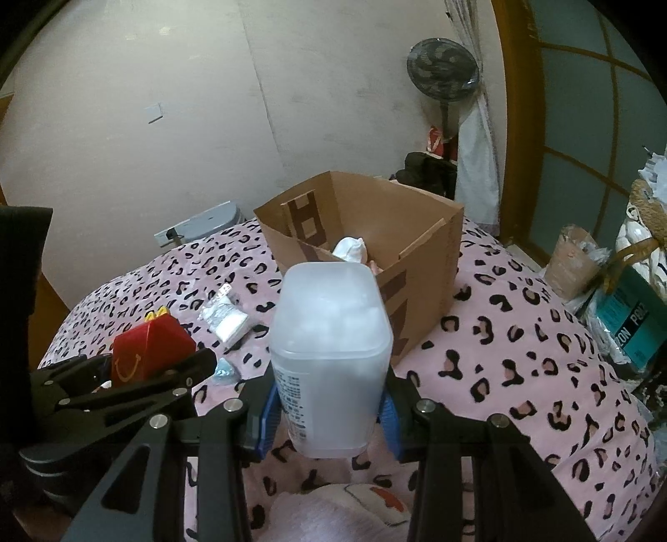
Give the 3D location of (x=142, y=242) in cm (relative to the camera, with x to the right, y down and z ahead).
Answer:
(-108.8, -27.3, 120.9)

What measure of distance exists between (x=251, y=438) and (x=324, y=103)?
4.476 ft

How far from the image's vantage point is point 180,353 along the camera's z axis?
134 millimetres

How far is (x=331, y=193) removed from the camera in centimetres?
39.3

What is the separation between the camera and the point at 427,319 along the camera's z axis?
0.296 metres

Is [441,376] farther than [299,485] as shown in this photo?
Yes

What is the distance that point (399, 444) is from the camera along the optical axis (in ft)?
0.210

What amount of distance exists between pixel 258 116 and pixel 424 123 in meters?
0.921

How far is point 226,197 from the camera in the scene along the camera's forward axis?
4.003 feet

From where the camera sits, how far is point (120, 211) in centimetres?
104.7

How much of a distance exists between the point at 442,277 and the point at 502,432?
229 mm

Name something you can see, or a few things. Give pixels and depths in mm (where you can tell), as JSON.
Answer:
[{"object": "fan", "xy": [442, 70]}, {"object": "translucent plastic container", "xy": [331, 355], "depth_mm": 75}, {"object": "cardboard box", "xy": [421, 246], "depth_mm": 203}, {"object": "red meal box", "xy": [152, 346], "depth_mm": 118}]

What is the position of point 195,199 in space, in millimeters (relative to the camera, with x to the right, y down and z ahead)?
(-699, -474, 1173)

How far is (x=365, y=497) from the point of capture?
0.180 m

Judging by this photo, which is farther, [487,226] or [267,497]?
[487,226]

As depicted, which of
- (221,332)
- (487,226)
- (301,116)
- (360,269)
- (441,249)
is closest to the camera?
(360,269)

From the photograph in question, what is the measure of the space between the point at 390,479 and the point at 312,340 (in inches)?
9.33

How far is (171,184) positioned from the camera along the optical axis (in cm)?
107.9
